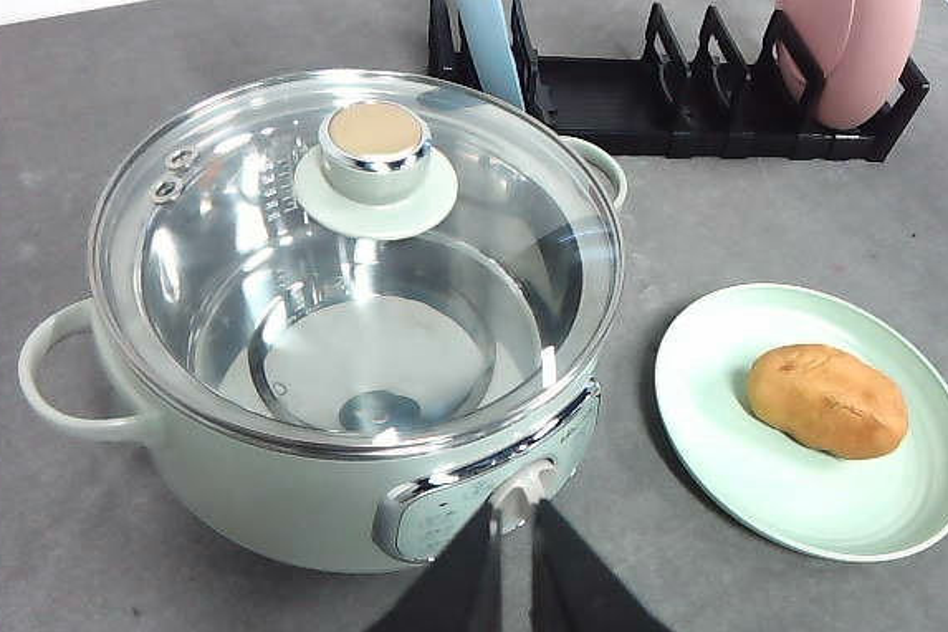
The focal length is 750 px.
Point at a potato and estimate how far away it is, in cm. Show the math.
Position in the image: (814, 392)
Endpoints: (805, 445), (851, 355)
Span in the image = sqrt((851 - 805)**2 + (445 - 355)**2) = 101 px
Real span ~ 6.2 cm
Depth = focal length * real span / span in the image = 750 * 6.2 / 101 = 46.0 cm
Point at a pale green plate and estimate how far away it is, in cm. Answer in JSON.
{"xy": [877, 508], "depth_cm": 45.9}
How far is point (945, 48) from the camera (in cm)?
83.4
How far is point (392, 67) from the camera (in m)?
0.678
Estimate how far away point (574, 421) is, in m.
0.337
